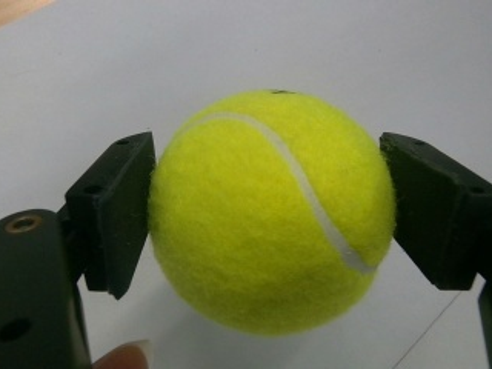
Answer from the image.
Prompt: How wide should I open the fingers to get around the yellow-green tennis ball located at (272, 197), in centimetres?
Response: About 6.6 centimetres

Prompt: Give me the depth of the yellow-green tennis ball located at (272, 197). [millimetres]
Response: About 77 millimetres

